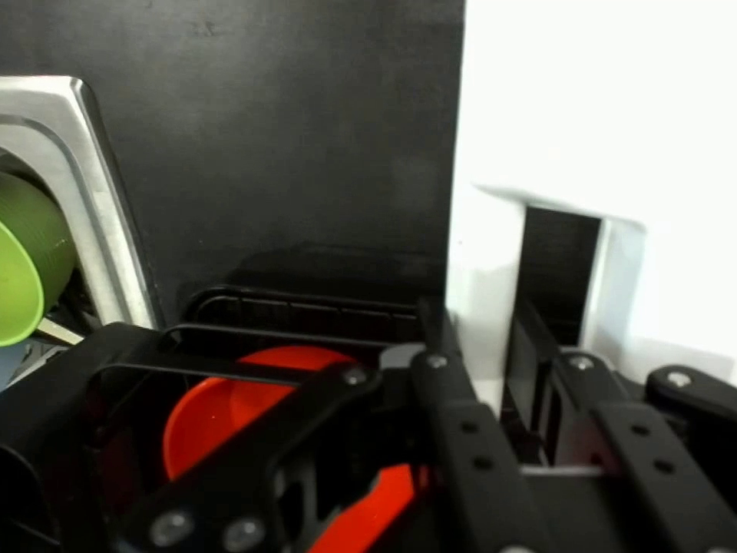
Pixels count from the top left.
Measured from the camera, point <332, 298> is 287 millimetres away.
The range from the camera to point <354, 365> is 120 millimetres.
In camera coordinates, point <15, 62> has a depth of 306 millimetres.
